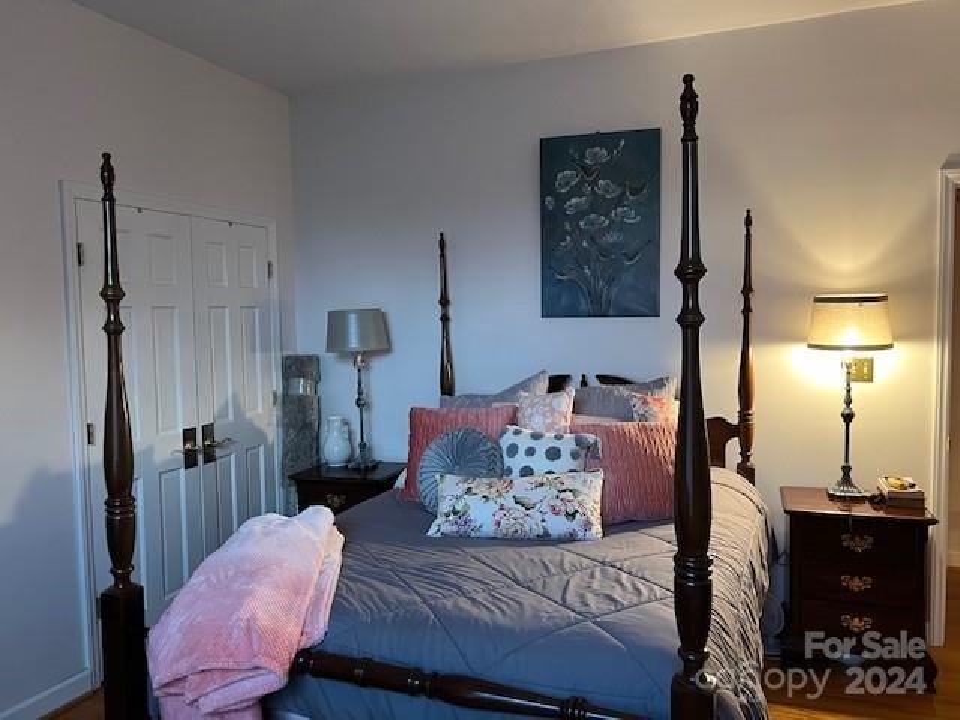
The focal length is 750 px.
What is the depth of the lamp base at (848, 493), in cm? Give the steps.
Endpoints: (827, 488), (870, 498)
Actual span ~ 18.0 cm
Apparent span = sqrt((870 - 827)**2 + (498 - 488)**2) = 44 px
Distance from the camera = focal length * actual span / apparent span = 750 * 18.0 / 44 = 306.8 cm
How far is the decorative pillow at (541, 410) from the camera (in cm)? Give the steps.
Endpoints: (516, 410), (572, 410)
Actual span ~ 22.0 cm
Apparent span = 572 - 516 = 56 px
Distance from the camera = focal length * actual span / apparent span = 750 * 22.0 / 56 = 294.6 cm
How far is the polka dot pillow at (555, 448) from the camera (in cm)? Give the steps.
Endpoints: (500, 452), (599, 444)
Actual span ~ 35.1 cm
Apparent span = sqrt((599 - 500)**2 + (452 - 444)**2) = 99 px
Distance from the camera = focal length * actual span / apparent span = 750 * 35.1 / 99 = 265.9 cm
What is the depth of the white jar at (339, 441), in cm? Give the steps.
Endpoints: (337, 415), (337, 467)
Actual span ~ 27.5 cm
Apparent span = 467 - 415 = 52 px
Distance from the camera = focal length * actual span / apparent span = 750 * 27.5 / 52 = 396.6 cm
